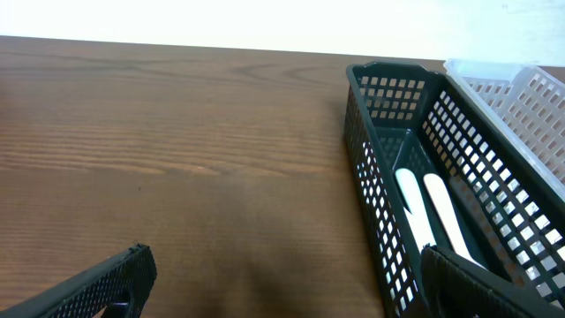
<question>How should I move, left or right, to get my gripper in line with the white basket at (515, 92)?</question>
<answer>right</answer>
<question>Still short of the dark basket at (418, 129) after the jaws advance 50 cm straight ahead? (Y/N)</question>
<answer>N</answer>
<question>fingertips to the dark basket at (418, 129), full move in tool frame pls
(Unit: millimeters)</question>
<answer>180 mm right; 59 mm down; 288 mm forward</answer>
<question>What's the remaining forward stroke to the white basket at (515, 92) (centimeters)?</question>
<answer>31.2 cm</answer>
